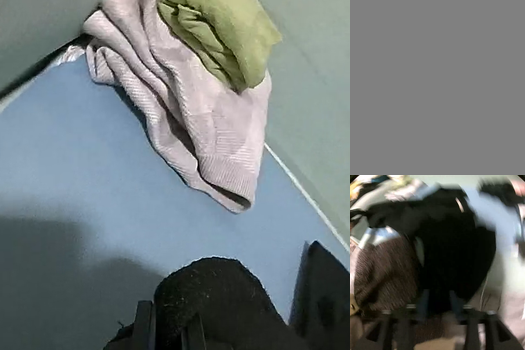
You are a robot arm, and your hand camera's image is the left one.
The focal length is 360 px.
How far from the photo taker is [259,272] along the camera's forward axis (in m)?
0.392

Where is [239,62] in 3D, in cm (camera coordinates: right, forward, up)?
(7.1, 38.0, 12.7)

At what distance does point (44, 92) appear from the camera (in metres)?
0.305

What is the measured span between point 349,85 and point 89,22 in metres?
0.427

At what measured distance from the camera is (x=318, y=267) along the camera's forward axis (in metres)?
0.473

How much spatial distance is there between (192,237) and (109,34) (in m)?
0.219

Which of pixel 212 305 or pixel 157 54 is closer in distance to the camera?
pixel 212 305

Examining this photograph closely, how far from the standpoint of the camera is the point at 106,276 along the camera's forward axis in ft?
0.811

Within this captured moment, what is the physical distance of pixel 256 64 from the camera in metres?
0.386

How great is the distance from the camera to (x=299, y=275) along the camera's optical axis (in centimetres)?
46.2

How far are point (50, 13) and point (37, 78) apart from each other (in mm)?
84

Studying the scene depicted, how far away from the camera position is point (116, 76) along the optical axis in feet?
1.165

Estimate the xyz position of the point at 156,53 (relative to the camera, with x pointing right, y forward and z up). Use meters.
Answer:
(-0.018, 0.351, 0.125)

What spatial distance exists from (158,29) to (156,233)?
21.4 centimetres

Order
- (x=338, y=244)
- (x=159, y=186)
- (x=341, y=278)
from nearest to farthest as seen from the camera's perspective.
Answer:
(x=159, y=186)
(x=341, y=278)
(x=338, y=244)

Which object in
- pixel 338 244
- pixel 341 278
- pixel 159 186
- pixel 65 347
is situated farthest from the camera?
pixel 338 244

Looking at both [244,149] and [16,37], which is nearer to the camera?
[16,37]

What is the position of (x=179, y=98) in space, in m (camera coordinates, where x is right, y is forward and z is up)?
(0.005, 0.361, 0.079)

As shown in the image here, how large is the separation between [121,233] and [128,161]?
0.263ft

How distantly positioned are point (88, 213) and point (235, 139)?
0.200 metres

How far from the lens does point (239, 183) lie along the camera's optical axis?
39.5cm

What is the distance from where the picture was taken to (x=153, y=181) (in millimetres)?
346
